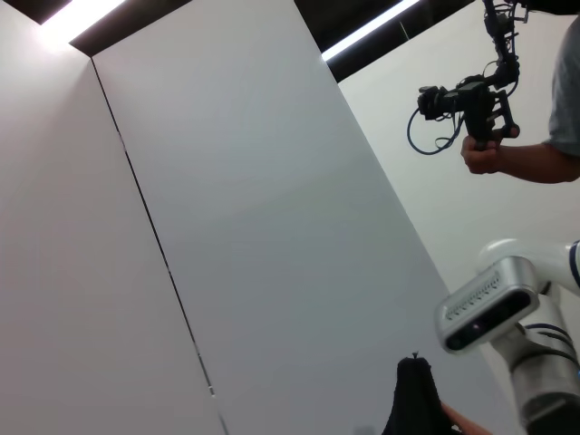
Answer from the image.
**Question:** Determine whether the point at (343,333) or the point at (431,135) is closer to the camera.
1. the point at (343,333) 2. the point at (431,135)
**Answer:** 1. the point at (343,333)

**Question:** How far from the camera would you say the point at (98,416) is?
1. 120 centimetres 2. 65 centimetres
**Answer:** 2. 65 centimetres

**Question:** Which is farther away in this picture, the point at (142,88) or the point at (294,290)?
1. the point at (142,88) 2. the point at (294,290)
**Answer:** 1. the point at (142,88)

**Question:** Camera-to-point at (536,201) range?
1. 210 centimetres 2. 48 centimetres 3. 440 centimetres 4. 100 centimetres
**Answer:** 1. 210 centimetres

